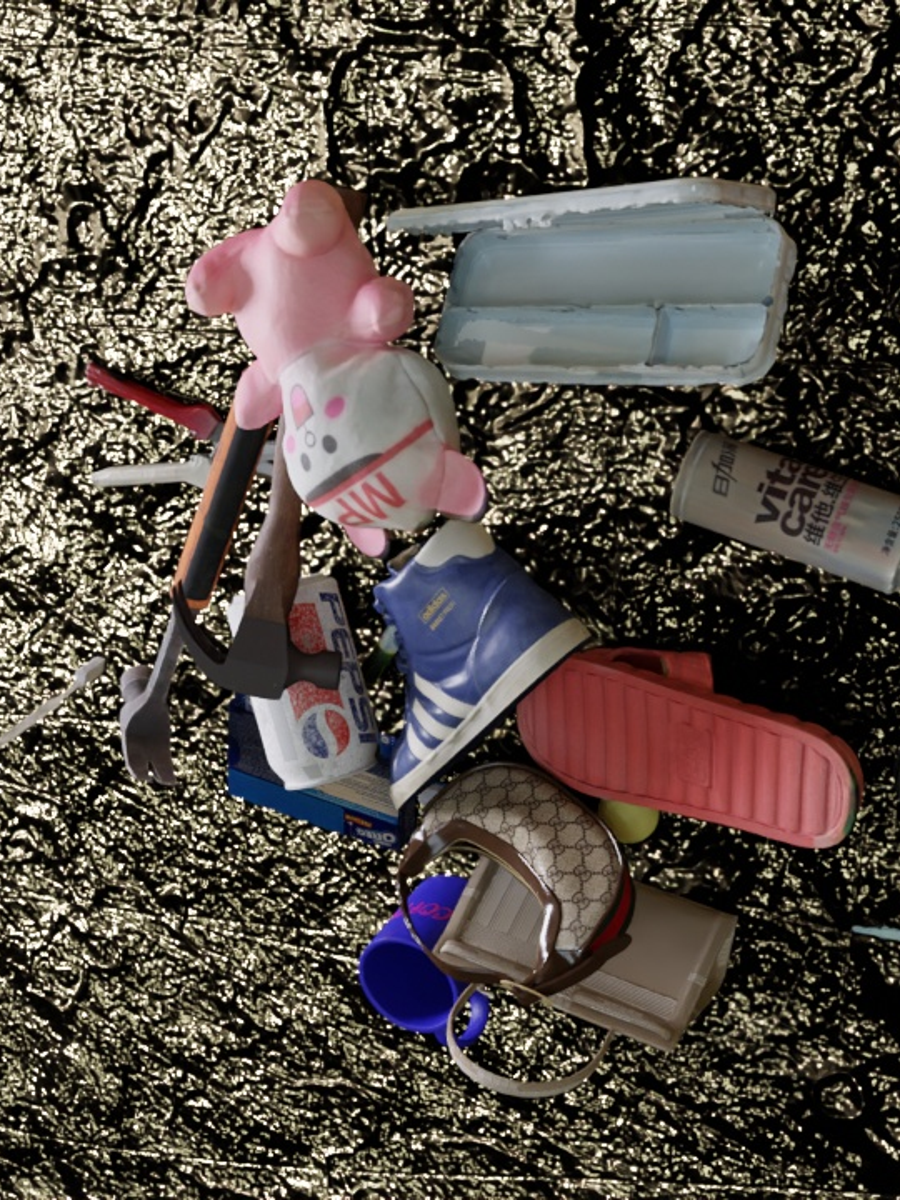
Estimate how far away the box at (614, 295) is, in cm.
81.3
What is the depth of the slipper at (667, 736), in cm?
94.9
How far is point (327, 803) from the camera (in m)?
1.11
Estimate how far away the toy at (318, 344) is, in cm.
89.1
